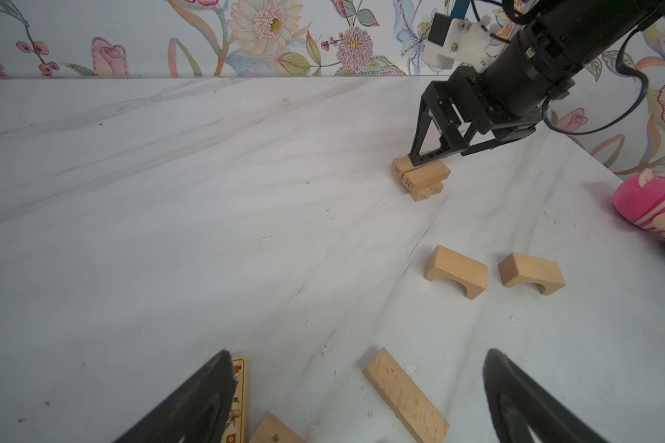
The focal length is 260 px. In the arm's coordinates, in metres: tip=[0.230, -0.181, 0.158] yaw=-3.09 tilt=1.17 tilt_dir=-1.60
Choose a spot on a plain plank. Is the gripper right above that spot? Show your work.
Plain plank: at (407, 405)
Where the gripper would land: (324, 411)
Gap right in the image ≈ 0.066 m
Gap up in the image ≈ 0.003 m
Image right, in the arm's axes = (cos(yaw), sin(yaw)) = (cos(-3.09), sin(-3.09)) = (-0.999, -0.052)
Image up, in the arm's axes = (-sin(yaw), cos(yaw)) = (0.052, -0.999)
Move = gap right × image right + gap up × image up = 0.066 × (-0.999, -0.052) + 0.003 × (0.052, -0.999) = (-0.066, -0.006) m
Target = tip + move = (0.230, -0.181) + (-0.066, -0.006) = (0.164, -0.187) m
Length of the move = √((-0.066)² + (-0.006)²) = 0.066 m
Lined up (within 0.02 m)? 0.066 ≥ 0.02, so no
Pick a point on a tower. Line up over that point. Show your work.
Tower: at (422, 178)
Where the gripper would land: (324, 411)
Gap right in the image ≈ 0.116 m
Gap up in the image ≈ 0.248 m
Image right, in the arm's axes = (cos(yaw), sin(yaw)) = (cos(-3.09), sin(-3.09)) = (-0.999, -0.052)
Image up, in the arm's axes = (-sin(yaw), cos(yaw)) = (0.052, -0.999)
Move = gap right × image right + gap up × image up = 0.116 × (-0.999, -0.052) + 0.248 × (0.052, -0.999) = (-0.103, -0.254) m
Target = tip + move = (0.230, -0.181) + (-0.103, -0.254) = (0.127, -0.435) m
Length of the move = √((-0.103)² + (-0.254)²) = 0.274 m
Already lined up (within 0.02 m)? 0.274 ≥ 0.02, so no
